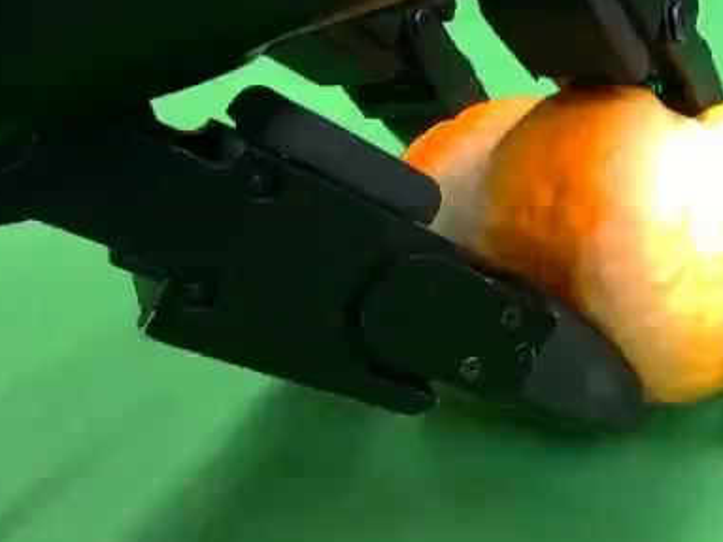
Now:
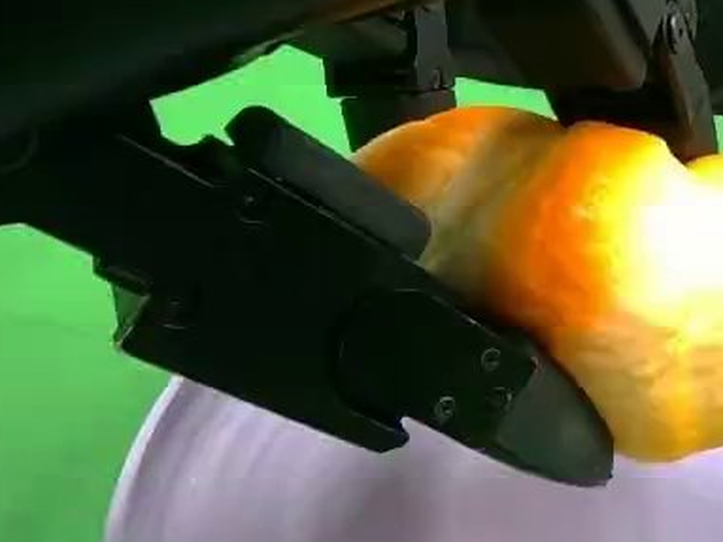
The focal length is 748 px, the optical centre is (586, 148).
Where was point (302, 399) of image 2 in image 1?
on the gripper
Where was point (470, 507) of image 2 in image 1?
out of view
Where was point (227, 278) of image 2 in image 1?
on the gripper
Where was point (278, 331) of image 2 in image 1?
on the gripper
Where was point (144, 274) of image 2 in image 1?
on the gripper
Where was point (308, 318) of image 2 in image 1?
on the gripper
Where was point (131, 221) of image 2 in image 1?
on the gripper
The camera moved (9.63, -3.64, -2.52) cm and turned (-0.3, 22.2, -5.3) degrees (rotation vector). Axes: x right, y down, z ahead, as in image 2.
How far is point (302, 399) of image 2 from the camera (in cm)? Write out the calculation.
Match in image 1: it moves with the camera, so can't triangulate
Estimated depth ≈ 8.5 cm
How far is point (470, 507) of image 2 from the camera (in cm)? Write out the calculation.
Match in image 1: out of view, so can't triangulate
Estimated depth ≈ 18.3 cm
